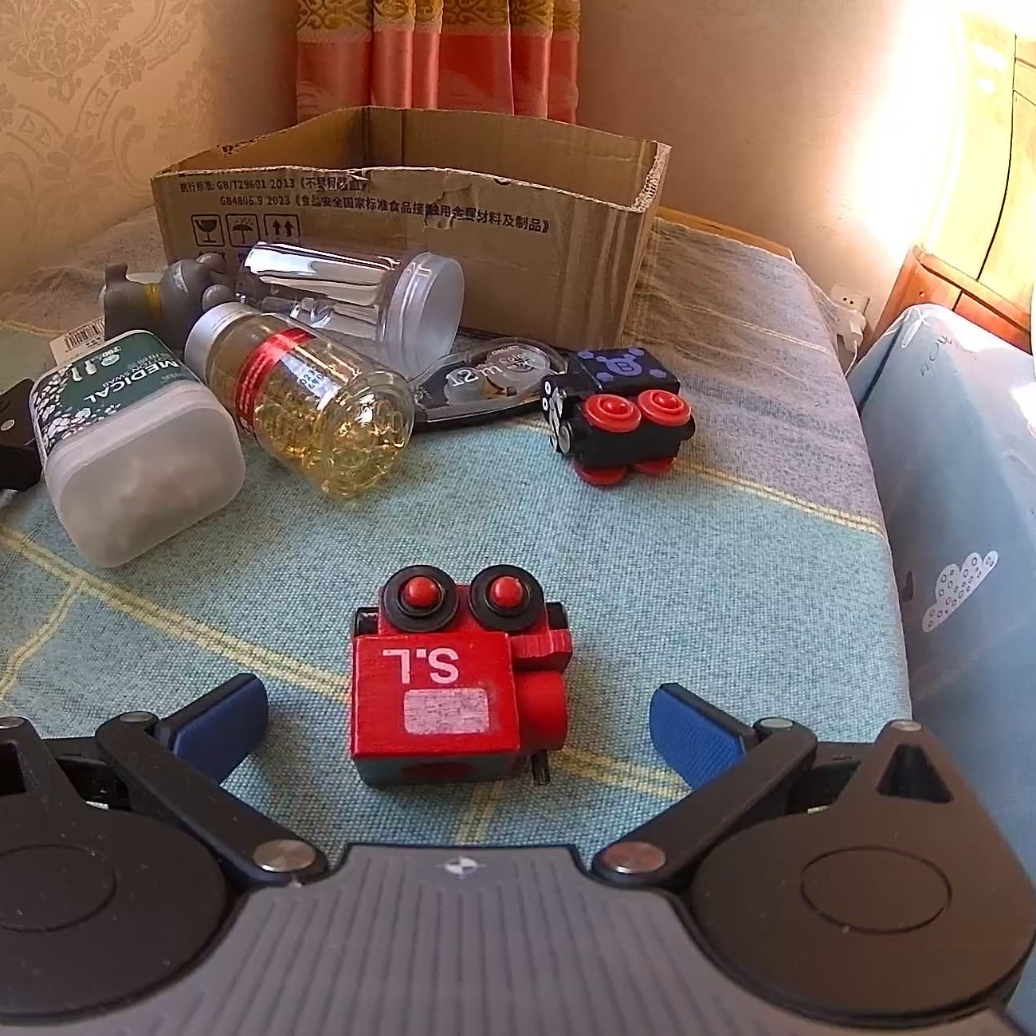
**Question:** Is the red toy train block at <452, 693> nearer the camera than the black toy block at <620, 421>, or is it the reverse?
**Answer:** red toy train block

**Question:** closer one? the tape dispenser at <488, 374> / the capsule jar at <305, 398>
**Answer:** capsule jar

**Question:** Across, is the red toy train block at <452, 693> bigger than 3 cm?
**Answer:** Yes.

